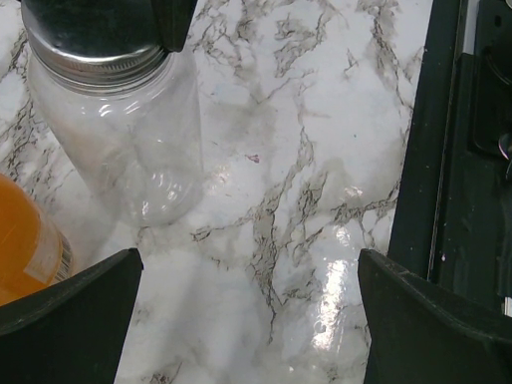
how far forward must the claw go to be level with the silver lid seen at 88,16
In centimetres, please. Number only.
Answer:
6.0
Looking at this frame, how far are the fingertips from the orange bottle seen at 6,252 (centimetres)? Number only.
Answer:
10.5
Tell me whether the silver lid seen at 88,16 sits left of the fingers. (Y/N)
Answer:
Y
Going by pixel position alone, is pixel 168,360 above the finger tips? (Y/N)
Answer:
N
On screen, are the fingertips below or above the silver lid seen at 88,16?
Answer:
below
